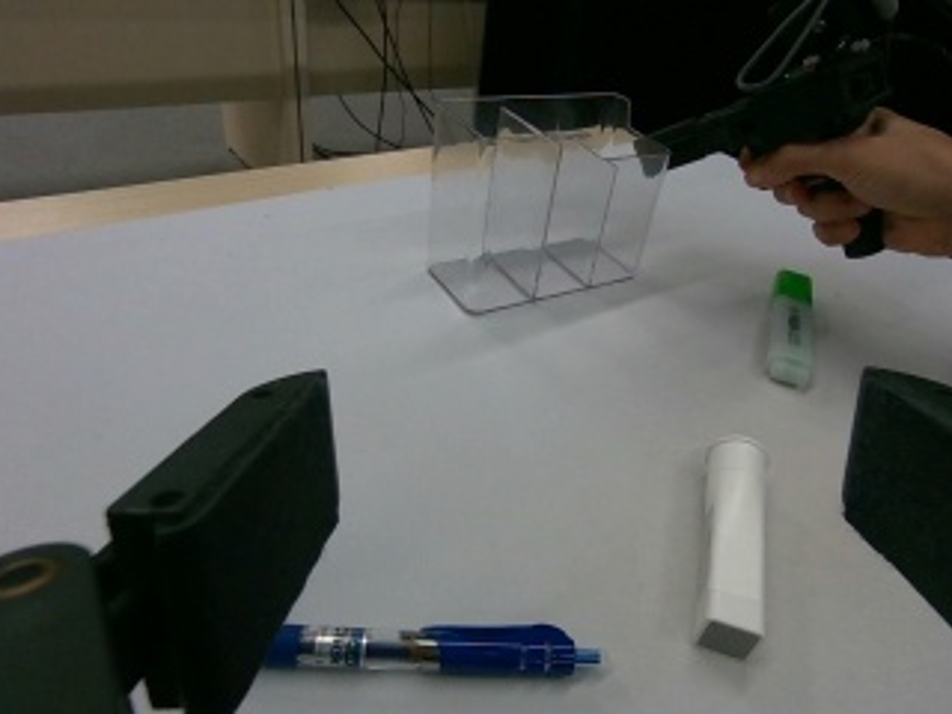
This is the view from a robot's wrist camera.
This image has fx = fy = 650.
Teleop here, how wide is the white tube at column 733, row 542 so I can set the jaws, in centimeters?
2 cm

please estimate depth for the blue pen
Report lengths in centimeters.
20 cm

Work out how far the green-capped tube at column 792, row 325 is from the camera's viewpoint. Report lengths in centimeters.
38 cm

